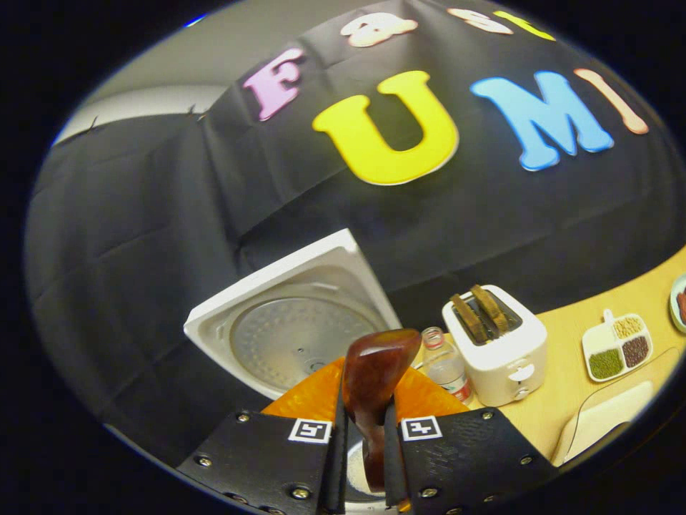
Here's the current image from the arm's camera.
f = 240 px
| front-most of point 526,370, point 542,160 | point 526,370 |
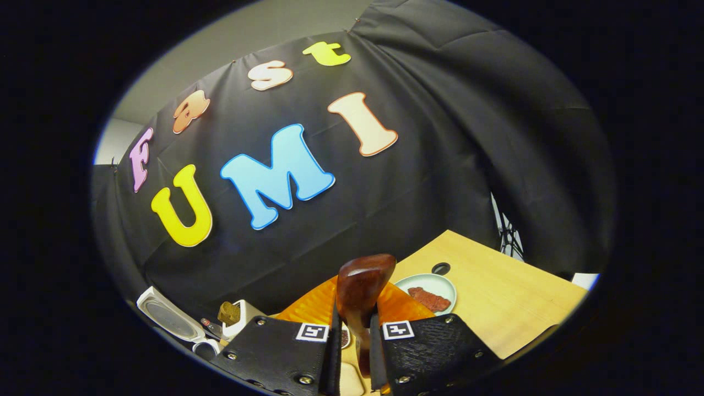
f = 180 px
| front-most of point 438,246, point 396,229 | point 438,246 |
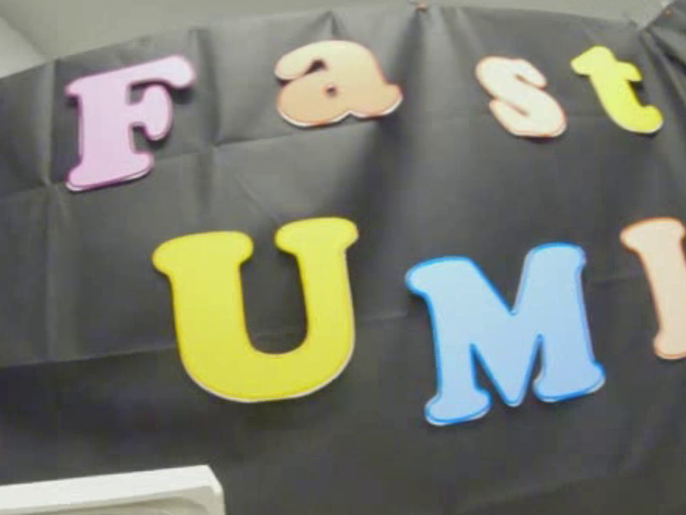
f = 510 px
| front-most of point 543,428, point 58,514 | point 58,514 |
